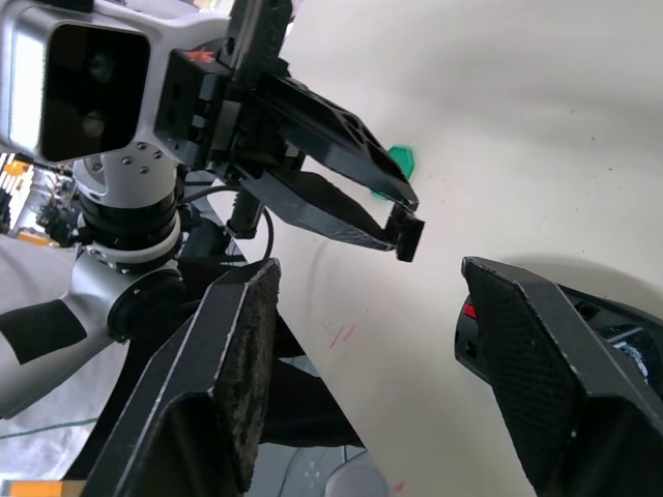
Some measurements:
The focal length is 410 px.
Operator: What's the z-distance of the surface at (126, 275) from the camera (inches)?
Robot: 12.0 inches
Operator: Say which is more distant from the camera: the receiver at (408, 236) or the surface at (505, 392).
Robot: the receiver at (408, 236)
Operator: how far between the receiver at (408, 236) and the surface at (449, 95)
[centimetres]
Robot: 22.5 centimetres
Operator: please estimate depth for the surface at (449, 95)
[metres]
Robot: 0.304 metres
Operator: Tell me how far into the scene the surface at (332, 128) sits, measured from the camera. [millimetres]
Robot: 129 millimetres
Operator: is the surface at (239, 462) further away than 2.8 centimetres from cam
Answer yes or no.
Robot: yes
